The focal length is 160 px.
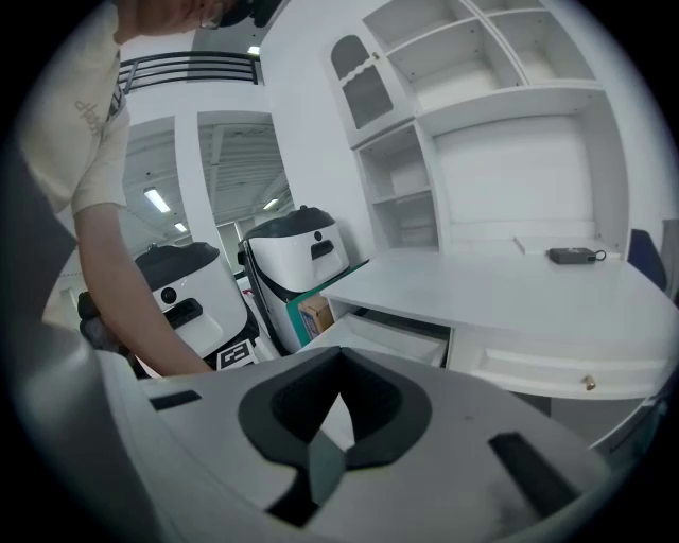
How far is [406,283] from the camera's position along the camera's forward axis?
16.60 inches

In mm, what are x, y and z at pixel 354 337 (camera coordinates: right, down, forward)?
(52, 266, 559)

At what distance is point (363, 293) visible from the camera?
439 millimetres

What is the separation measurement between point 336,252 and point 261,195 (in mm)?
5019

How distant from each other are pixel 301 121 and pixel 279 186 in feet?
11.565

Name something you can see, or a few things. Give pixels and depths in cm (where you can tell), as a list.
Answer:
- drawer (383, 336): 46.6 cm
- knob (588, 383)

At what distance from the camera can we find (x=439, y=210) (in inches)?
19.61

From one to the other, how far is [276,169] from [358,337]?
4.057 m

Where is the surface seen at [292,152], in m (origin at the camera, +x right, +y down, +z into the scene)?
(-0.460, -1.080, 1.293)

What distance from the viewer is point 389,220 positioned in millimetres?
783

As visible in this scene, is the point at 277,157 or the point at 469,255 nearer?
the point at 469,255

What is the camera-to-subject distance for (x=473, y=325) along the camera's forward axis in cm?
21.2

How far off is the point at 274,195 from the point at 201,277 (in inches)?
202.39

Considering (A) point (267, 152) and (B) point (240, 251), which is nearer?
(B) point (240, 251)

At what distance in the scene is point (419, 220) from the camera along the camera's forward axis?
0.782 meters

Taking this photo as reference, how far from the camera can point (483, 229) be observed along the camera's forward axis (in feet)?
1.850

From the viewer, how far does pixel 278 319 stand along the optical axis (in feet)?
2.960

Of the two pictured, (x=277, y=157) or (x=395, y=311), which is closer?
(x=395, y=311)
